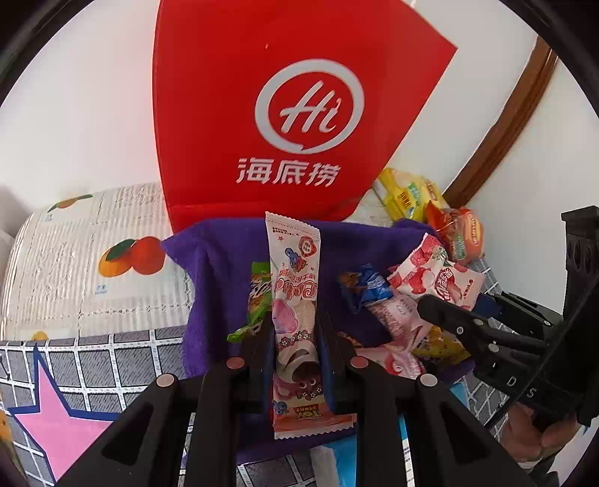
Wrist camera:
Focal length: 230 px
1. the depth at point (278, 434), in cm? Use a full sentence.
In this image, the depth of point (278, 434) is roughly 9.2 cm.
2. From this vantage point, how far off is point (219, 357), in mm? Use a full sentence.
Along the camera's viewing axis, point (219, 357) is 158 mm out.
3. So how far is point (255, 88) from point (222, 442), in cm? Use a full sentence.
Taking depth into account, point (255, 88) and point (222, 442) are 17.4 cm apart.
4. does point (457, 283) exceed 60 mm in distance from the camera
Yes.
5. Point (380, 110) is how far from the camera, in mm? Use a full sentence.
Seen from the camera, point (380, 110) lies at a depth of 153 mm.
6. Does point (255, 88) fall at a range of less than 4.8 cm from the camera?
No.
